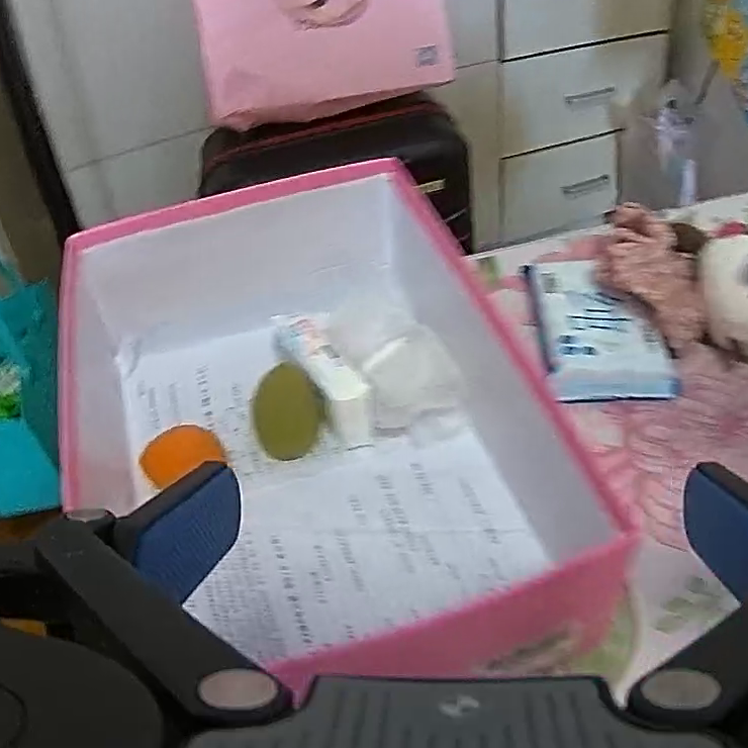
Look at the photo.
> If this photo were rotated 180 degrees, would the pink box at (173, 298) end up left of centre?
no
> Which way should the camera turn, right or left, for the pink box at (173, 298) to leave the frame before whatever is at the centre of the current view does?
right
